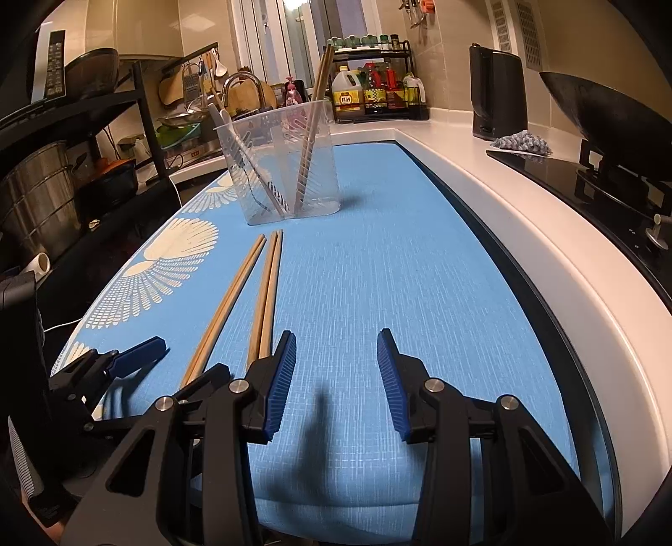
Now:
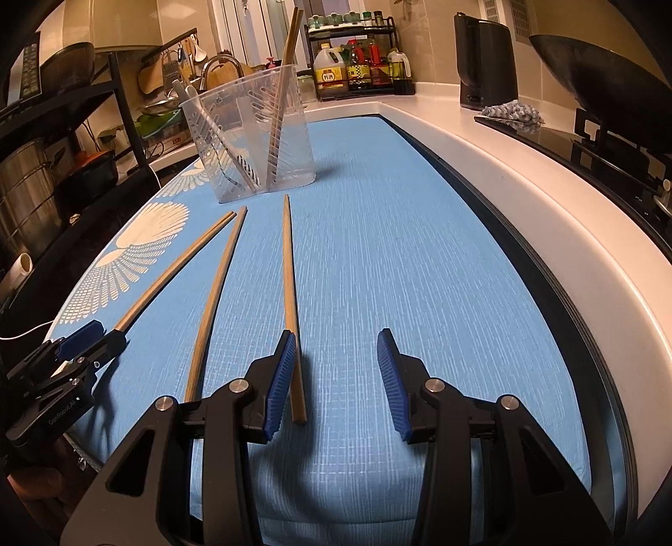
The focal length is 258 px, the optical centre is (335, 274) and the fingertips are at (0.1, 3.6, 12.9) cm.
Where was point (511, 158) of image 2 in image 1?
[518, 198]
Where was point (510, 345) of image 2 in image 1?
[509, 361]
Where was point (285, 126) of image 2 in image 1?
[314, 157]
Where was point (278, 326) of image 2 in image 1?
[316, 342]
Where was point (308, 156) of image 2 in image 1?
[334, 186]
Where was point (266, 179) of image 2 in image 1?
[294, 205]
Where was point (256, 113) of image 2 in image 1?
[287, 142]
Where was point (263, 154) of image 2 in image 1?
[292, 182]
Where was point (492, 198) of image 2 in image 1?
[501, 236]
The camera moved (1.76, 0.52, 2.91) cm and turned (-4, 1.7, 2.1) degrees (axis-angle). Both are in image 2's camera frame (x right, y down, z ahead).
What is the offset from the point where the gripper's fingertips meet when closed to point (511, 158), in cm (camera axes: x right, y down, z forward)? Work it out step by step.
In image 1: (518, 198)
Lens distortion: too large to triangulate
Depth by eye ≈ 16.4 cm
Right of the camera ≈ 14.9 cm
Down from the camera ≈ -9.8 cm
From the fingertips = (right, down, depth) - fingertips = (14.9, -9.8, 16.4) - (0.1, 3.6, 12.9) = (14.8, -13.4, 3.5) cm
Between the fingers? no
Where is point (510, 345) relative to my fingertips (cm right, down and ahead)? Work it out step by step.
In image 1: (509, 361)
Lens distortion: too large to triangulate
Depth by eye ≈ 11.0 cm
Right of the camera ≈ 9.3 cm
Down from the camera ≈ 3.7 cm
From the fingertips = (right, down, depth) - fingertips = (9.3, 3.7, 11.0) - (0.1, 3.6, 12.9) = (9.2, 0.1, -1.9) cm
Between the fingers? no
